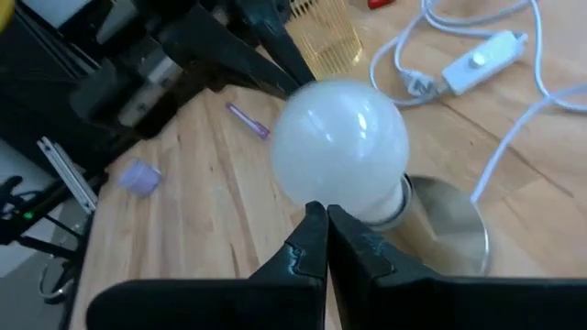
Work out how far the surface at (241, 238) is from the camera's viewpoint.

The depth is 30 centimetres.

Work out how far the surface at (87, 225) is from the camera's viewpoint.

The depth is 49 centimetres.

Work out how far the surface at (143, 165) is from the camera's viewpoint.

The depth is 44 centimetres.

Work out how far the surface at (60, 293) is from the camera's viewpoint.

The depth is 164 centimetres.

Work out how far the surface at (66, 35) is from the camera's viewpoint.

The depth is 238 centimetres.

Work out how far the surface at (200, 82) is from the camera's viewpoint.

The depth is 17 centimetres.

What distance separates the surface at (428, 102) from the surface at (143, 165)?

About 39 centimetres, straight-line.

So is the surface at (428, 102) further from the camera than 20 centimetres, would you say? Answer yes or no.

yes

